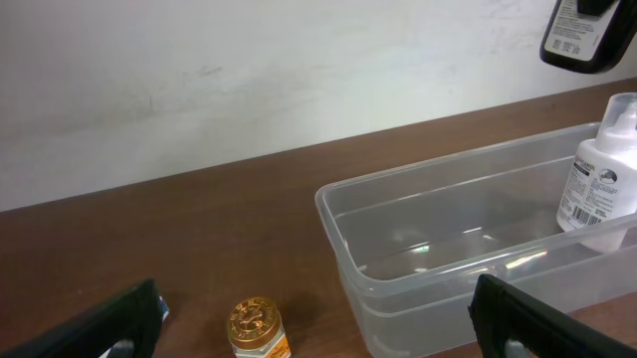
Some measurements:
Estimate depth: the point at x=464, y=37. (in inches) 24.1 inches
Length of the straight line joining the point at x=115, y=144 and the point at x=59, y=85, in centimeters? 11.9 centimeters
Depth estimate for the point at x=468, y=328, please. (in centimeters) 23.8 centimeters
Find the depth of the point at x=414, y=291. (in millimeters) 196 millimeters
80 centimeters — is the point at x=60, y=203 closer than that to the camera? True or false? true
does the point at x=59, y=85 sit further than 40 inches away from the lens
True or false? false
